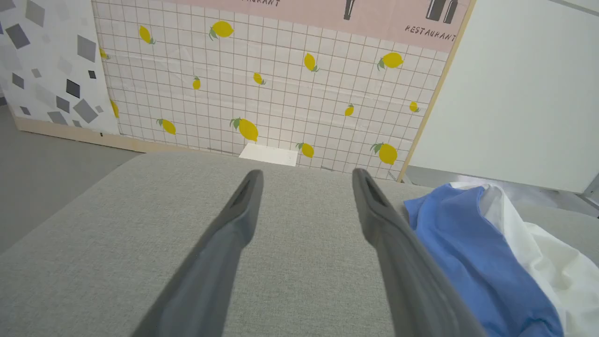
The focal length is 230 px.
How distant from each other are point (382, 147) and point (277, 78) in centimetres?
49.8

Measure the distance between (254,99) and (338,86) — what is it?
12.49 inches

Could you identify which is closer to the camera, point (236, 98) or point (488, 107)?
point (236, 98)

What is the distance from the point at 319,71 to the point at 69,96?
103.3 cm

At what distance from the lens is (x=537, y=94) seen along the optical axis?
0.968m

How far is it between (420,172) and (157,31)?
130.4 centimetres

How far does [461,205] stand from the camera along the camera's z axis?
27.5 cm

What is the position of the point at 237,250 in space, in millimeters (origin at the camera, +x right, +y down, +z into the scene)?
(-22, 32, 80)

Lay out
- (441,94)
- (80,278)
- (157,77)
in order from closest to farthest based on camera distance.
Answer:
(80,278), (157,77), (441,94)

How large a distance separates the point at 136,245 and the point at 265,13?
2.460 ft

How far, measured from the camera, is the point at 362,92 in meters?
0.836

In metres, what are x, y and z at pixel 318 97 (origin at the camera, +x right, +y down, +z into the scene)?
(0.072, -0.231, 0.853)

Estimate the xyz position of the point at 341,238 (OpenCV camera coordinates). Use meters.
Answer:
(0.055, 0.103, 0.294)

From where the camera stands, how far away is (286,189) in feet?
1.224

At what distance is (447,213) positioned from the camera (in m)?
0.288

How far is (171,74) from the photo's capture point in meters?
0.839

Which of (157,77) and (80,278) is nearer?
(80,278)

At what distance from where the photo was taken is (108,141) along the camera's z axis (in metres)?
1.002

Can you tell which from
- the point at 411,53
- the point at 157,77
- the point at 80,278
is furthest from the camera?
the point at 157,77

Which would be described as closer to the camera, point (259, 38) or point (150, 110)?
point (259, 38)

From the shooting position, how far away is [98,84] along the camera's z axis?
86.8cm

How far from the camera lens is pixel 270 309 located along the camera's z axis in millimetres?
209

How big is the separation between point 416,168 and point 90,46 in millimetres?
1502
